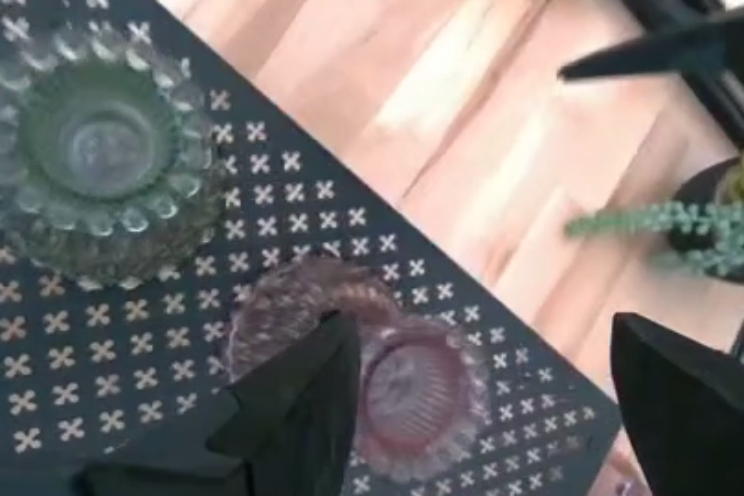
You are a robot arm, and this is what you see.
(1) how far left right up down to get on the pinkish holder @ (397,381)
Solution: 2.0 cm to the left, 2.7 cm down
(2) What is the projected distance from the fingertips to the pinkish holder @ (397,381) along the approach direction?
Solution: 2.9 cm
